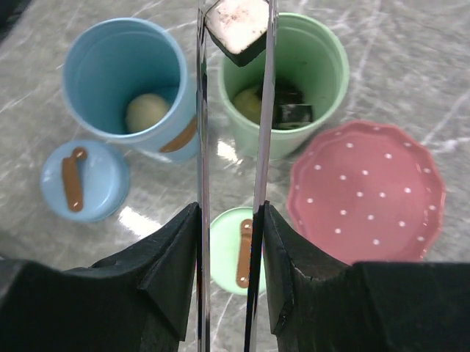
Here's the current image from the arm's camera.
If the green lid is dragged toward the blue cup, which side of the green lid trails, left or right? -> right
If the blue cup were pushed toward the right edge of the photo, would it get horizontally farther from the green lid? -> no
